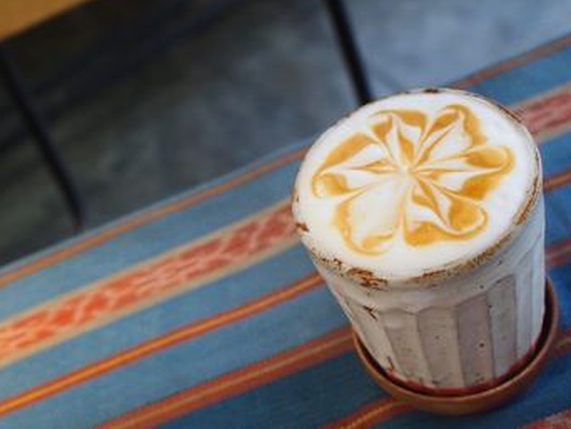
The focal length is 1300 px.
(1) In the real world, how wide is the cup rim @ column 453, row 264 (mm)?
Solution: Close to 79 millimetres.
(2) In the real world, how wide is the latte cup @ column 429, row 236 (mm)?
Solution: Close to 82 millimetres.
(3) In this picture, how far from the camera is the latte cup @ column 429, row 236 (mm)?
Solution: Depth: 435 millimetres.
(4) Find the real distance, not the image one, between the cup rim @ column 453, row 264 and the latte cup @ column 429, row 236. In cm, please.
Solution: Straight line: 1.5 centimetres.
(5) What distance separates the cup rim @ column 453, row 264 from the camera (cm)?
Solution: The cup rim @ column 453, row 264 sits about 42.5 centimetres away.
